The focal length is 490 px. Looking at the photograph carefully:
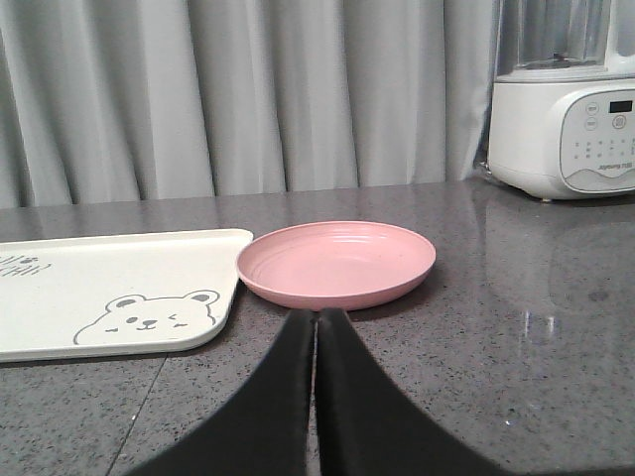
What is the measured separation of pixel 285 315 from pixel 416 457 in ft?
1.202

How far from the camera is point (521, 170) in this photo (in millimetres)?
703

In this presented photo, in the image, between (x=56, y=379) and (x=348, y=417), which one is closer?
(x=348, y=417)

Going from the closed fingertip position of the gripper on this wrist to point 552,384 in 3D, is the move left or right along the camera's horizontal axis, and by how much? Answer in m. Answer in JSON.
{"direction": "right", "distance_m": 0.152}

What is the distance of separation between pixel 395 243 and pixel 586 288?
0.602 feet

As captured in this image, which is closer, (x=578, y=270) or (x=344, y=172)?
(x=578, y=270)

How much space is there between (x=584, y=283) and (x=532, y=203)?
0.268 metres

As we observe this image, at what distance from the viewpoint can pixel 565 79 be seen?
2.078 ft

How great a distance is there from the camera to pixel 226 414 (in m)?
0.073

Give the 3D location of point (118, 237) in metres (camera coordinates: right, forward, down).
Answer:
(-0.248, 0.623, 0.018)

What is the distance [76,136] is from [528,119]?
724mm

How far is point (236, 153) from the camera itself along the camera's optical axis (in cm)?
86.3

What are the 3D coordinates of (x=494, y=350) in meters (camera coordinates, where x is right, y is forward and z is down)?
(0.130, 0.360, 0.093)

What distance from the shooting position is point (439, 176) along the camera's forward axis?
86.9 centimetres

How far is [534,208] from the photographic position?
2.236 ft

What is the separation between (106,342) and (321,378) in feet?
1.143

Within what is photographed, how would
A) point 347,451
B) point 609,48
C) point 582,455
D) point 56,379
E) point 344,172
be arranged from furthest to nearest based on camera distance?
point 344,172 → point 609,48 → point 56,379 → point 582,455 → point 347,451

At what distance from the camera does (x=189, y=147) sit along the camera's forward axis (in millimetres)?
839

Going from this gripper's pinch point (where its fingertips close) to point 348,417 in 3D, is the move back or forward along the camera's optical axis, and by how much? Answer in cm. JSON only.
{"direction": "back", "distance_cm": 4.8}

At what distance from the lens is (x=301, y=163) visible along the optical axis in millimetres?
871

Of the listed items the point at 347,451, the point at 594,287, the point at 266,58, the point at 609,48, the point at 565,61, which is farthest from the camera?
the point at 266,58

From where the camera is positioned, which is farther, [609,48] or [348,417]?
[609,48]

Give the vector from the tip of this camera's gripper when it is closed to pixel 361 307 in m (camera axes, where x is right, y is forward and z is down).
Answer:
(0.038, 0.293, 0.041)

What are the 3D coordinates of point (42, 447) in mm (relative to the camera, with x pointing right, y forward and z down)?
(-162, 294, 133)

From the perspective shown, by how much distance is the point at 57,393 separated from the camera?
343mm

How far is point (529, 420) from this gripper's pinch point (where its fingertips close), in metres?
0.226

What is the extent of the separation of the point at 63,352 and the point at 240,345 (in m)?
0.132
